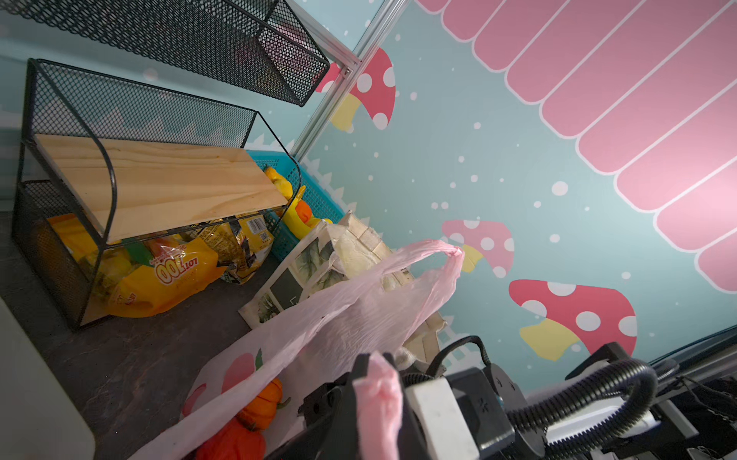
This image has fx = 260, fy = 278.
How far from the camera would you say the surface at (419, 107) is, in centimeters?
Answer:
67.9 centimeters
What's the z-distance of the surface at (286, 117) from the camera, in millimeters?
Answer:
697 millimeters
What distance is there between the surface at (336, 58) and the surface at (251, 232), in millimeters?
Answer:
447 millimeters
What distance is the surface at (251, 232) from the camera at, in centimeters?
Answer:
51.4 centimeters
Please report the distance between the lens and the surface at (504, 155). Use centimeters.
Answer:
62.1 centimeters
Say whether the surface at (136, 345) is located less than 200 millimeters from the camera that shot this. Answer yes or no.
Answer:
no
